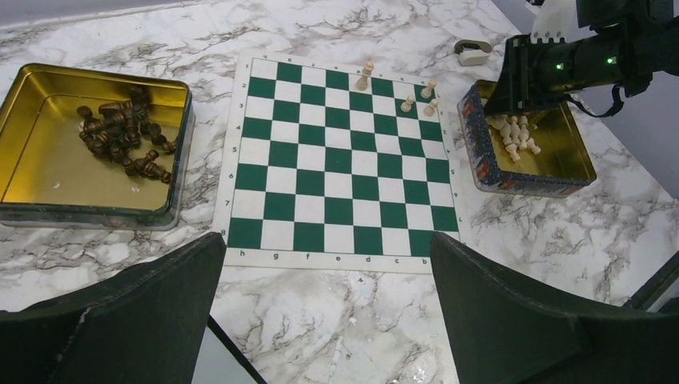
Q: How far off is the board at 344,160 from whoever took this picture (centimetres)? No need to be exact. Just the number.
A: 48
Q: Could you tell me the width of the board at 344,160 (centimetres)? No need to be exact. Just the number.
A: 33
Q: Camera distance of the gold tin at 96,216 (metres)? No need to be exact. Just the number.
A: 0.34
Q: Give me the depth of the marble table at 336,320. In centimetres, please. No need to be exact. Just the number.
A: 38
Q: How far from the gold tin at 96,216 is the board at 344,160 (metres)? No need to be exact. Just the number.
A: 0.29
